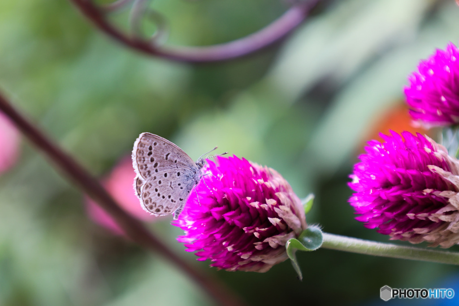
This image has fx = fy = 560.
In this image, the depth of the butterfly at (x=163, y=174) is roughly 9 centimetres.
